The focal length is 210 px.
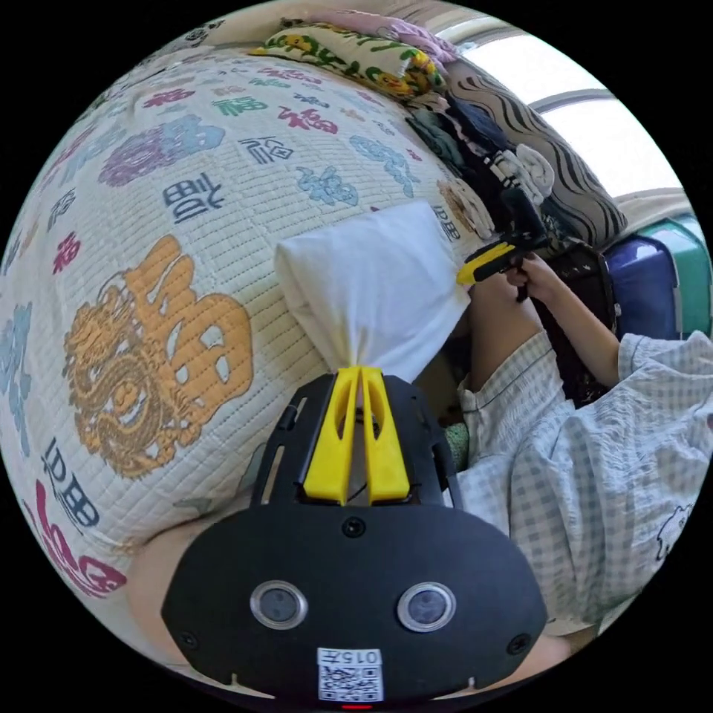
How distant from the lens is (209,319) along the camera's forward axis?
0.163 metres

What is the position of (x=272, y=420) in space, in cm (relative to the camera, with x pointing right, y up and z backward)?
(-8.3, -5.5, -18.8)

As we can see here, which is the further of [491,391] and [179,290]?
[491,391]

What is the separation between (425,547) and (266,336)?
20.0 centimetres

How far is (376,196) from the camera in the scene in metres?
0.291

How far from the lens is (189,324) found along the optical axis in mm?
152

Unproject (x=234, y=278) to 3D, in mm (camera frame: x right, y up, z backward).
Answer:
(-125, 85, -178)

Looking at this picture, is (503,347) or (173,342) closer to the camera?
(173,342)

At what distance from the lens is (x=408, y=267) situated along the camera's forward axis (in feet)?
0.704

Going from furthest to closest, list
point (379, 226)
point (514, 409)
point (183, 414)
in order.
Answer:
point (514, 409) > point (379, 226) > point (183, 414)

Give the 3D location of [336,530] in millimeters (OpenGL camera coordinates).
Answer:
(-6, -44, -45)

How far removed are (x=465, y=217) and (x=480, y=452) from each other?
24.62 inches

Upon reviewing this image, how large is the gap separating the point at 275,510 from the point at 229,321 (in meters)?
0.179

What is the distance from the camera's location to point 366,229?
0.189 meters

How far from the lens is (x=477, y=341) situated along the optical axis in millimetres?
462

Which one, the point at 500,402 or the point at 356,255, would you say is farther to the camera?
the point at 500,402

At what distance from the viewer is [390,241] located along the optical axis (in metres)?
0.203

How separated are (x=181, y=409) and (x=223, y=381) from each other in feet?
0.156

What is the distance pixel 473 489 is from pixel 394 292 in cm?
29.1

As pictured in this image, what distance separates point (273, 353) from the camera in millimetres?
193

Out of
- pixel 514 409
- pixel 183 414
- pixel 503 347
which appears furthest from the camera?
pixel 503 347

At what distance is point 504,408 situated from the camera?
33.3 cm

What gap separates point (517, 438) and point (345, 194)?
485 millimetres
